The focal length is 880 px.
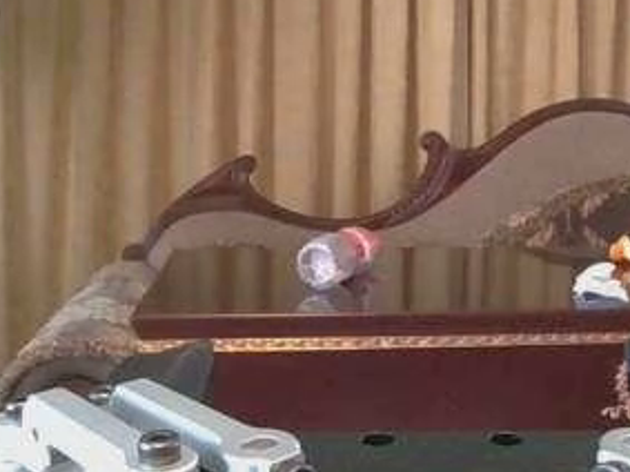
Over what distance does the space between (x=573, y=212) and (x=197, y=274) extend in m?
1.47

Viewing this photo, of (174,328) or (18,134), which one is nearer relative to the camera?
(174,328)

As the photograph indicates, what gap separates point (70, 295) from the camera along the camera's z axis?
10.240 ft

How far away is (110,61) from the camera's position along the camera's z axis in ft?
9.99

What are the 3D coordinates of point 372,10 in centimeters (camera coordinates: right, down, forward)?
(20.7, -80.7, 306.6)

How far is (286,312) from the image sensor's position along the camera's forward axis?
102.0 cm

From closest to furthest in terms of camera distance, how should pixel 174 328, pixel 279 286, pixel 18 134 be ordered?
pixel 174 328 < pixel 279 286 < pixel 18 134

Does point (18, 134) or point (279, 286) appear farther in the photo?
point (18, 134)

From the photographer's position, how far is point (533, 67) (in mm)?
3194

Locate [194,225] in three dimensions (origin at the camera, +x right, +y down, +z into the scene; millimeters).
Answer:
(-340, -34, 2557)

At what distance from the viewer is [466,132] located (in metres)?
3.16

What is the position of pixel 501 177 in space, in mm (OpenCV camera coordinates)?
(567, -180, 2623)

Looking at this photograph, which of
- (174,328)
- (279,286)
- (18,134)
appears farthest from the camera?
(18,134)

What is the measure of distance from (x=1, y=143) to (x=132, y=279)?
1.02 metres

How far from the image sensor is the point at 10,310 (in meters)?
3.10

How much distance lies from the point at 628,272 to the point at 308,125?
2.00 meters

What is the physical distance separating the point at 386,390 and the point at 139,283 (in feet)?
4.48

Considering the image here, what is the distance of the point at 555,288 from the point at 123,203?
87.52 inches

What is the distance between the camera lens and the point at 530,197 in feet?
8.45

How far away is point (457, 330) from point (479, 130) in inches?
88.52

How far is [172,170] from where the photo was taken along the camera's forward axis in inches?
123.26

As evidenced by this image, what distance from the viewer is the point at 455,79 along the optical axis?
10.282 ft
